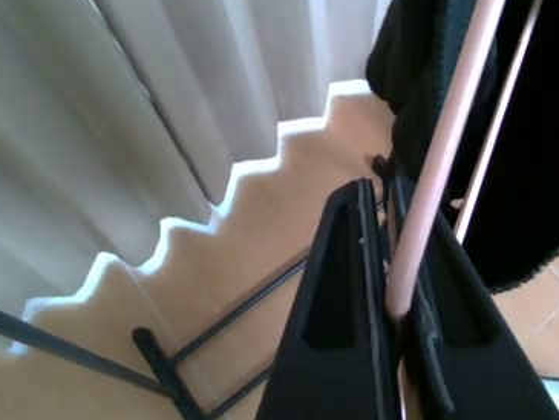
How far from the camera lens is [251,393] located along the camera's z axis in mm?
1132

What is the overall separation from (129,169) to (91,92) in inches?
8.63

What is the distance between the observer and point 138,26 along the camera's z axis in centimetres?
85.8

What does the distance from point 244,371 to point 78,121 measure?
2.084 feet

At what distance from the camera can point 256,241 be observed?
1.29 m

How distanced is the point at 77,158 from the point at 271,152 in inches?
19.55

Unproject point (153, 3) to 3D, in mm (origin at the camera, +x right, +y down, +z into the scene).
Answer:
(-199, -333, 840)

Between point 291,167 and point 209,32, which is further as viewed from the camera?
point 291,167

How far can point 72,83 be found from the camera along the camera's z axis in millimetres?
876

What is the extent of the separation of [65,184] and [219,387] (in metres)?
0.55

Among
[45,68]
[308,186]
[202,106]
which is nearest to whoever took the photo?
[45,68]

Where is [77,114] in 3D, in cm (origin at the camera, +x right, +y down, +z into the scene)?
(-34.9, -16.8, 92.5)

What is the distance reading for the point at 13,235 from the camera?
3.317 feet

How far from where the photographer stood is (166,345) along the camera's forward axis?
1.21m

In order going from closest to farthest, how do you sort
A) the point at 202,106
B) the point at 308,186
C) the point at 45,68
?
1. the point at 45,68
2. the point at 202,106
3. the point at 308,186

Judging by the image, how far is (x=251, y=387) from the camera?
1.14 meters

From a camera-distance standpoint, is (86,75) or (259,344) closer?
(86,75)

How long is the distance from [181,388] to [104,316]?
27.4 cm

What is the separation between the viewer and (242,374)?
3.795 ft

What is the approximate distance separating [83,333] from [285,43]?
0.83 meters

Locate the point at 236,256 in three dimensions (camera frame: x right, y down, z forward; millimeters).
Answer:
(-103, 119, 1283)

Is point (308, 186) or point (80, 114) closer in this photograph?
point (80, 114)

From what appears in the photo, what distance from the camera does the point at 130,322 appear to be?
4.095ft
